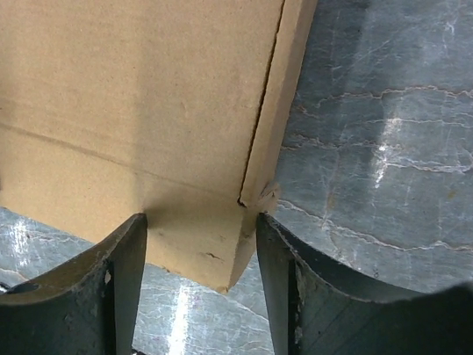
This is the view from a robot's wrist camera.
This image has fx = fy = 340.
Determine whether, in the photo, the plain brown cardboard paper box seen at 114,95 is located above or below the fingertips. In the photo, the plain brown cardboard paper box seen at 114,95 is above the fingertips.
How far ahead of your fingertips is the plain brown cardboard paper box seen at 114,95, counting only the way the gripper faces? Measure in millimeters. Approx. 32 mm.
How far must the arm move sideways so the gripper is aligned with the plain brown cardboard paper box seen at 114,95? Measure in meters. I'd say 0.033 m to the left.
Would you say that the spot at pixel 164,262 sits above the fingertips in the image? No.
